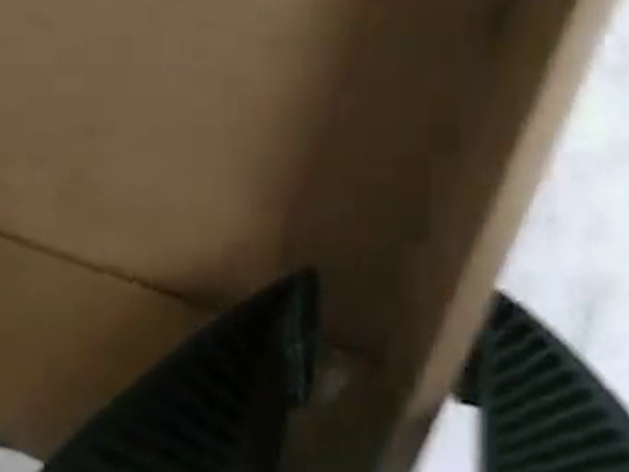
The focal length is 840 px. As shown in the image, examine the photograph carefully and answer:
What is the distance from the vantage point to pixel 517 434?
98 mm

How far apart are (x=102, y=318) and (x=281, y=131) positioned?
0.045 meters

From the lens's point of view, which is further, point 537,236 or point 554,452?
point 537,236

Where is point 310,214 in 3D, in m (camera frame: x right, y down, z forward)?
(-0.001, -0.004, 0.147)

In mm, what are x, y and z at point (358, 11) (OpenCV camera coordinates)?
(7, -37, 138)

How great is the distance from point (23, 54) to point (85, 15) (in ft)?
0.044

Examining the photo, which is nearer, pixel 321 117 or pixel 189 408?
pixel 189 408

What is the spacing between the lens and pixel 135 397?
0.346ft

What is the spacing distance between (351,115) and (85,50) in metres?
0.047

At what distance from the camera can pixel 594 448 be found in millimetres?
96

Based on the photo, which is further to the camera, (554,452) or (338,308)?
(338,308)

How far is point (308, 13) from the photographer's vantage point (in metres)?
0.139

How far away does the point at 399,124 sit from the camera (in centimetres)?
14.0

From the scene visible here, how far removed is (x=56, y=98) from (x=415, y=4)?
2.54 inches

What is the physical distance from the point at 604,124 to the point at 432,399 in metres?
0.066

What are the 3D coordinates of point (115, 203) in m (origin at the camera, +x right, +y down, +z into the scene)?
(-0.036, -0.006, 0.152)

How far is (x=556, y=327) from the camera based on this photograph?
0.517 ft

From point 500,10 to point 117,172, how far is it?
7.2cm

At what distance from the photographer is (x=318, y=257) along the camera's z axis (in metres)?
0.148

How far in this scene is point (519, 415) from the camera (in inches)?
4.00

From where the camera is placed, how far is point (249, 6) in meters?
0.140
